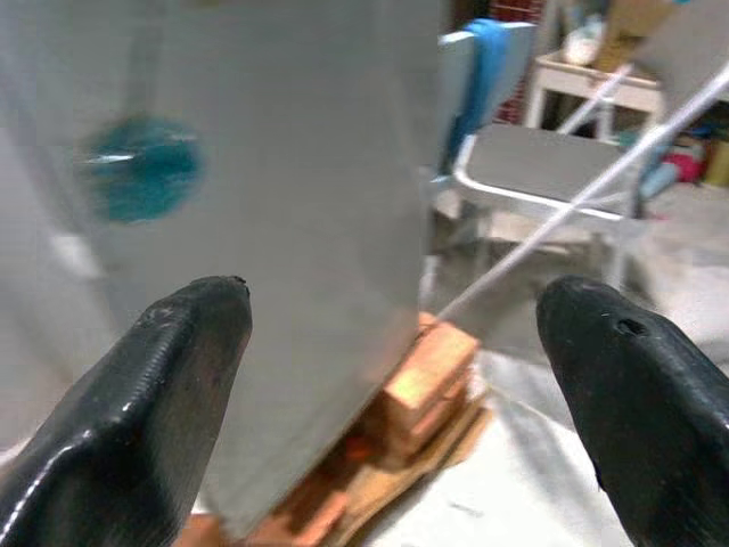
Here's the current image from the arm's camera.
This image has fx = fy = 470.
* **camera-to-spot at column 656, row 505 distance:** 66 mm.
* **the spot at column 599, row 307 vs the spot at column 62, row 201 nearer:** The spot at column 599, row 307.
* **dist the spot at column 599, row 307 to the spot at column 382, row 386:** 729 mm.
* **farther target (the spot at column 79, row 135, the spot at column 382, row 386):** The spot at column 382, row 386.
